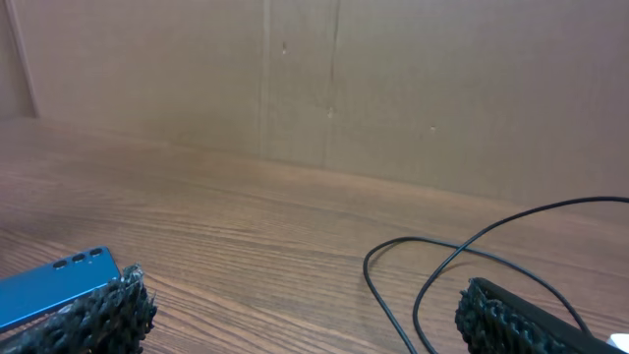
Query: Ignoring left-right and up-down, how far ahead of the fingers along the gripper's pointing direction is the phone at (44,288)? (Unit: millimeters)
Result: 171 millimeters
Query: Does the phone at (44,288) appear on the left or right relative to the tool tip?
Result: left
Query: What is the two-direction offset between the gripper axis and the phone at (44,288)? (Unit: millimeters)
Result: left 273 millimeters, then down 167 millimeters
